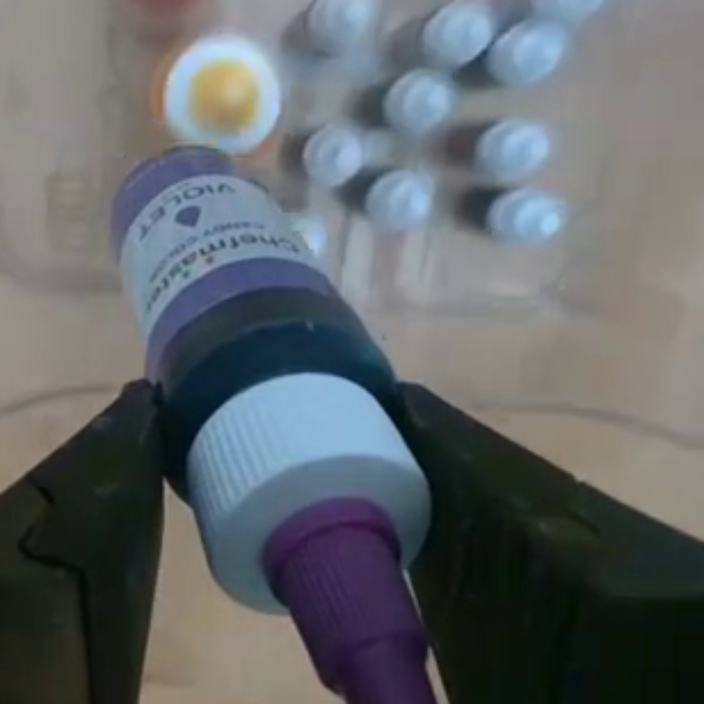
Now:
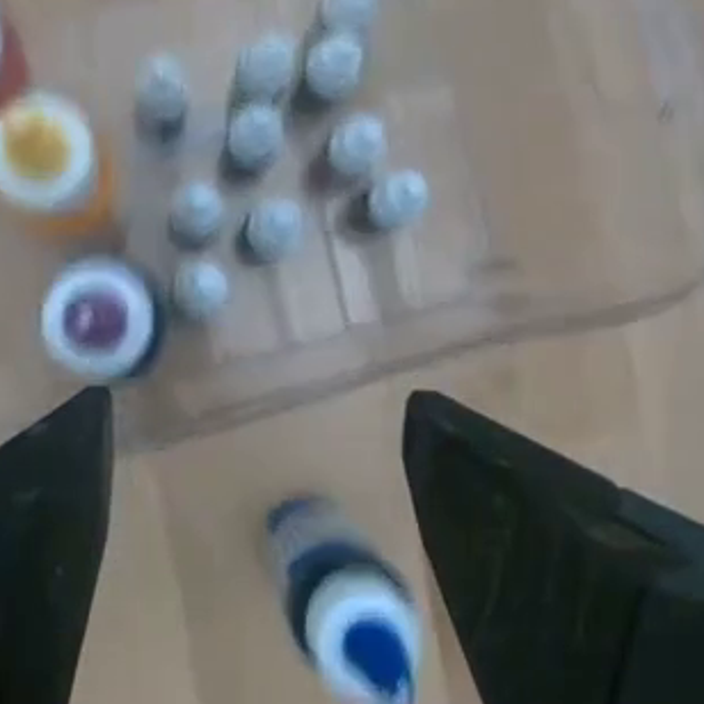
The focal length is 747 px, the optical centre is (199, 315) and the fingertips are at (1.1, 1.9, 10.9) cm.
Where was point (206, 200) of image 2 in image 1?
[352, 159]
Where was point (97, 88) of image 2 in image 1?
out of view
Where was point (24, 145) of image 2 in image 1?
[217, 88]
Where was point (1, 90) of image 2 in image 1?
out of view
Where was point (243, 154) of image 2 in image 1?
[399, 118]
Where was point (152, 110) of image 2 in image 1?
[323, 42]
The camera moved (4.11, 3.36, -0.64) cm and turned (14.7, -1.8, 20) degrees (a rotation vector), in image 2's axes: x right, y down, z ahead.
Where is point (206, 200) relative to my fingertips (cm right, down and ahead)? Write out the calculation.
Same point in image 1: (352, 159)
Lens distortion: small
Corrected for the turn = (352, 159) rotated by (-14.7, 1.8, -20) degrees = (343, 303)
Shift in x = 343 - 206 = 137 px
Pixels from centre = 343 - 199 = 144 px
Depth = (focal length * move right - pixels from centre * move ahead) / shift = (747 * 4.11 - 144 * (-0.64)) / 137 = (3070.17 - (-92.16)) / 137 = 3162.33 / 137 = 23.1 cm
Right of the camera = (x - centre x) * depth / focal length = (206 - 199) * 23.1 / 747 = 0.2 cm
Down from the camera = (y - centre y) * depth / focal length = (200 - 315) * 23.1 / 747 = -3.6 cm
From the fingertips = (right, down, depth) - fingertips = (0.2, -3.6, 23.1) - (1.1, 1.9, 10.9) = (-0.9, -5.5, 12.2) cm
Would the fingertips close on that exact spot? no
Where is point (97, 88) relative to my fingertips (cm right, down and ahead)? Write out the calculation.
Same point in image 1: out of view, so can't triangulate
Estimated depth ≈ 28.3 cm
Right of the camera = (x - centre x) * depth / focal length = (97 - 199) * 28.3 / 747 = -3.9 cm
Down from the camera = (y - centre y) * depth / focal length = (88 - 315) * 28.3 / 747 = -8.6 cm
From the fingertips = (right, down, depth) - fingertips = (-3.9, -8.6, 28.3) - (1.1, 1.9, 10.9) = (-5.0, -10.5, 17.4) cm
Would the fingertips close on that exact spot? no
